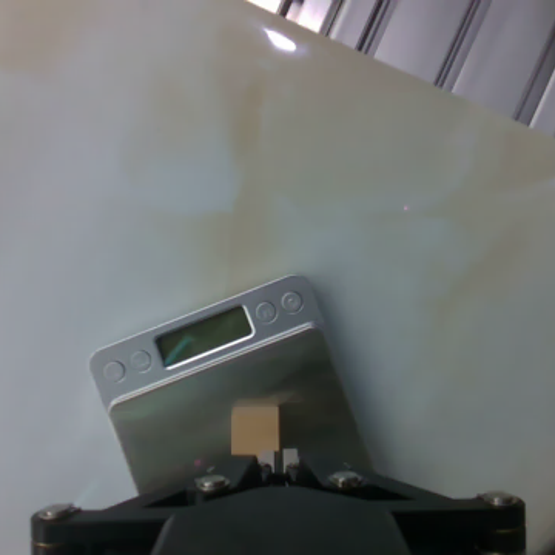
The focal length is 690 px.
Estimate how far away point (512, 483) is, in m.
0.321
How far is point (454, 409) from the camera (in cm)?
32.0
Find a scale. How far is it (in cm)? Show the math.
Location: (241, 355)
Edges: (121, 440), (333, 369)
Size in pixels = √((333 − 121)² + (440 − 369)²) = 224 px
Real size ≈ 9.7 cm
Depth = focal length × real size ÷ size in pixels = 690 × 9.7 ÷ 224 = 29.9 cm
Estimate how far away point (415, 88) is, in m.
0.321
